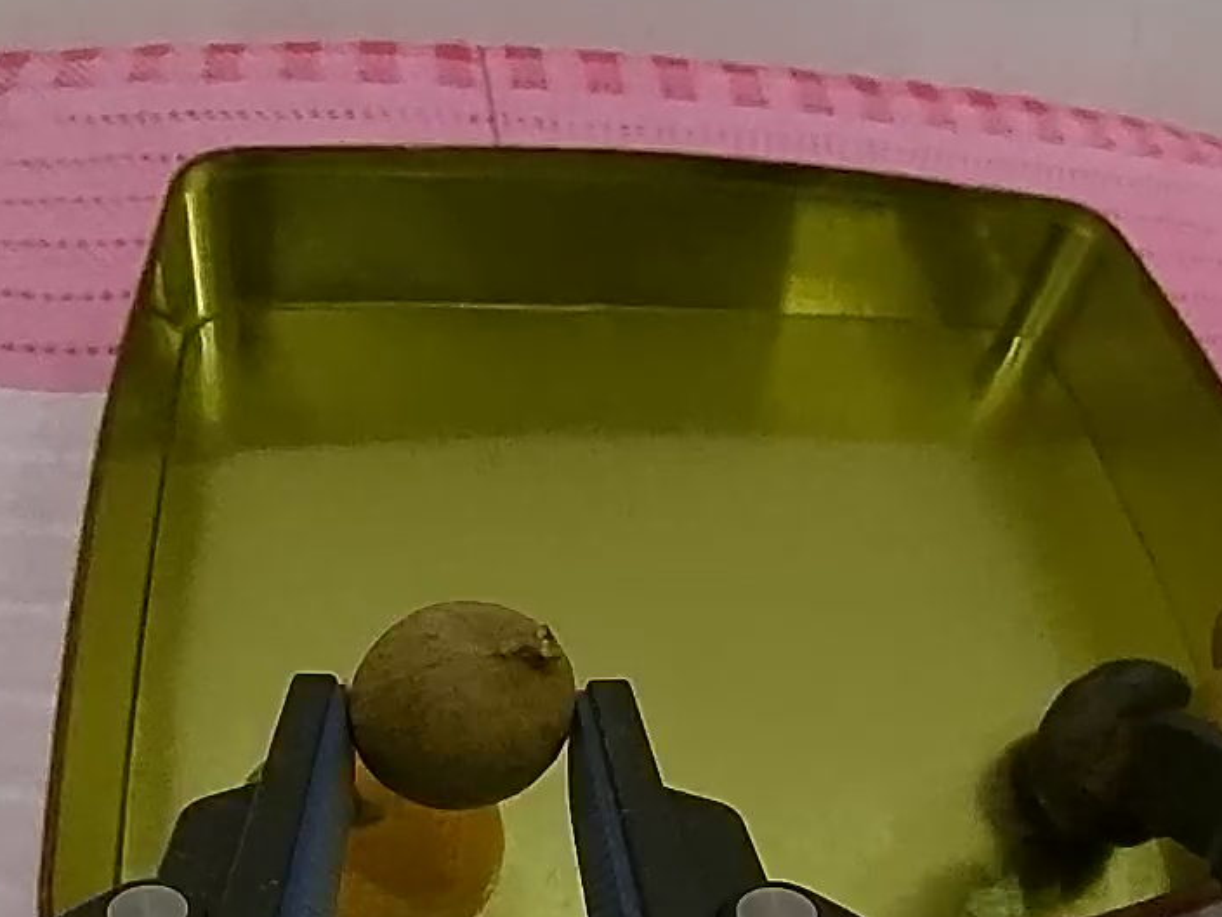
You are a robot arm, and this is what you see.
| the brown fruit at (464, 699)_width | 2.3cm |
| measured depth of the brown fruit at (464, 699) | 10.6cm |
